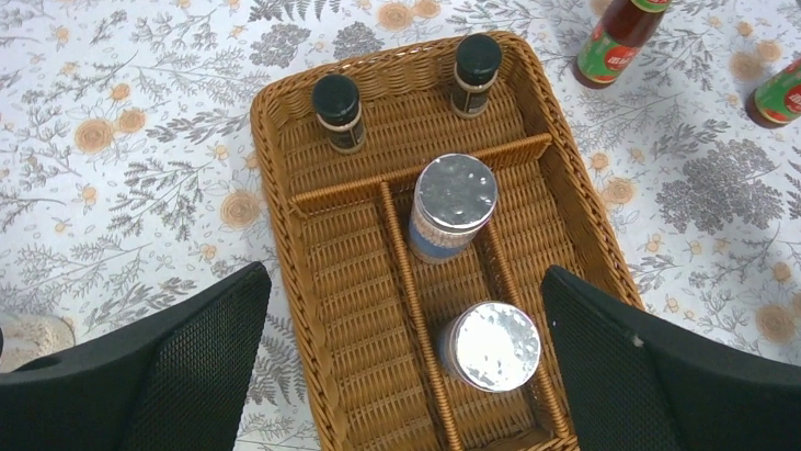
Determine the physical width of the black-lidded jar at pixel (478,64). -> 3.7 cm.
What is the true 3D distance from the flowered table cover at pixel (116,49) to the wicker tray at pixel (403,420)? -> 50.9 cm.
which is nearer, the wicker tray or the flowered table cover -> The wicker tray.
